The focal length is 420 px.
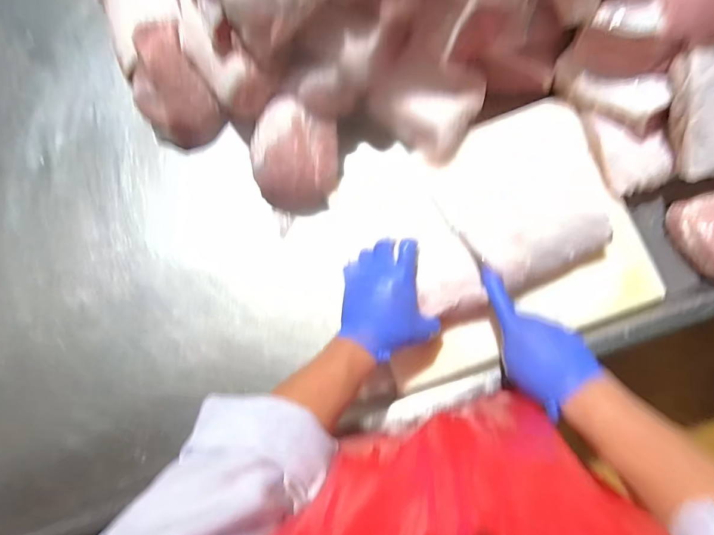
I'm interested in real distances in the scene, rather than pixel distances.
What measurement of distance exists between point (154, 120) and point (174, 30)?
125mm

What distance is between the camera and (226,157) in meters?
0.648

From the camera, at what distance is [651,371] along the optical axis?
1.267m

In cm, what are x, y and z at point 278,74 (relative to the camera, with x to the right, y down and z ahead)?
(-10.2, -25.0, 54.6)

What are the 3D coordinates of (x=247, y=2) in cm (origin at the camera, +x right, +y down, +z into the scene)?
(-12.1, -29.1, 46.1)

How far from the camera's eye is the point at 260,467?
1.125 feet

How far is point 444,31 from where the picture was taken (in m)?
0.506

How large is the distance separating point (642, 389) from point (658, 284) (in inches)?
36.43

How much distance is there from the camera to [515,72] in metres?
0.593

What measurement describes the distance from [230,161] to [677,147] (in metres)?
0.603

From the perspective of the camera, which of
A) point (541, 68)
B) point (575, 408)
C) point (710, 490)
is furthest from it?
point (541, 68)

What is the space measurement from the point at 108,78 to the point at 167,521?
683mm

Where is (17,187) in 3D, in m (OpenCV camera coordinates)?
(-0.532, -0.125, 0.650)

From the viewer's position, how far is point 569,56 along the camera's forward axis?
549mm

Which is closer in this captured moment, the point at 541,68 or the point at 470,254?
the point at 470,254

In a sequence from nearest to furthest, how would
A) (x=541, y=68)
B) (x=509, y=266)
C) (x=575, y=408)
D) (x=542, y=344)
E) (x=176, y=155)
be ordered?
1. (x=575, y=408)
2. (x=542, y=344)
3. (x=509, y=266)
4. (x=541, y=68)
5. (x=176, y=155)

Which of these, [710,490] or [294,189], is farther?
[294,189]

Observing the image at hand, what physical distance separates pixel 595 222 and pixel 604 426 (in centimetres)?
24.4

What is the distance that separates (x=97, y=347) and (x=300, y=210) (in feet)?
1.206

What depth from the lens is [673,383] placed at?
124.4cm

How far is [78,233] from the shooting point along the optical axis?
645 millimetres

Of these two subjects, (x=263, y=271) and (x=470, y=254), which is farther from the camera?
(x=263, y=271)

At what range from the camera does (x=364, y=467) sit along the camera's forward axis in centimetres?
32.4
